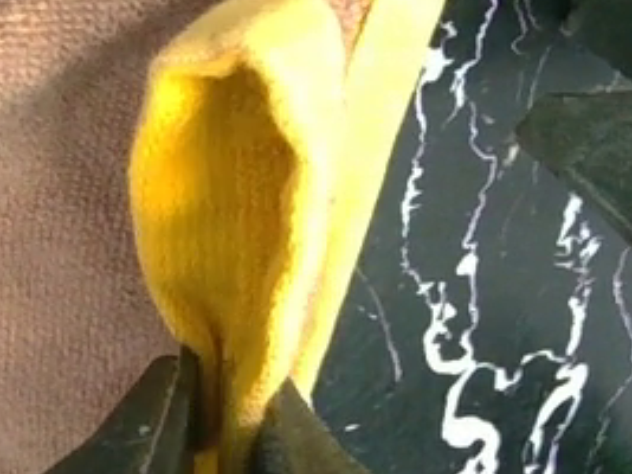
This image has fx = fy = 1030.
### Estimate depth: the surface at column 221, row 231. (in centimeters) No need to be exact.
approx. 14 cm

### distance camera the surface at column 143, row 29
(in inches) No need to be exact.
approx. 7 in

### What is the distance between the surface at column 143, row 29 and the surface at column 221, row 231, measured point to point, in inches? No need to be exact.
approx. 2 in

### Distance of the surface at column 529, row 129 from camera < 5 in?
no

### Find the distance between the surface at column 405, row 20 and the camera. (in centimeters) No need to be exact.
approx. 22 cm

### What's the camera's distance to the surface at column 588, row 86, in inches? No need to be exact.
approx. 11 in

